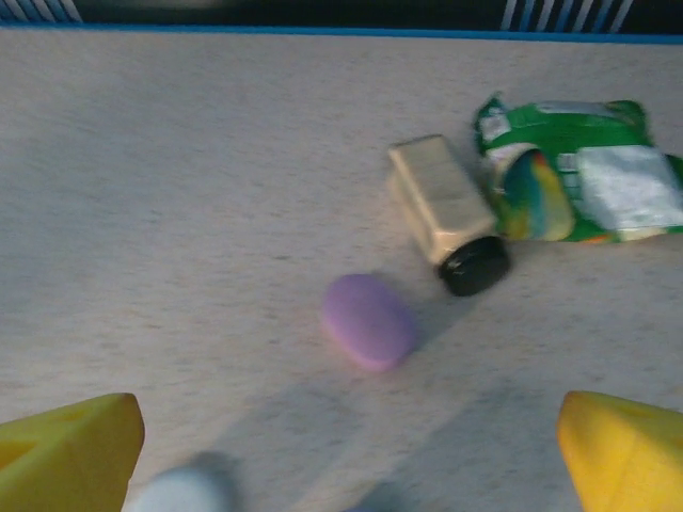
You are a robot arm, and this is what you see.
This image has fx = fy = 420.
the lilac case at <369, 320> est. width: 2.4 inches
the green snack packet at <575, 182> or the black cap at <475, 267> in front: the black cap
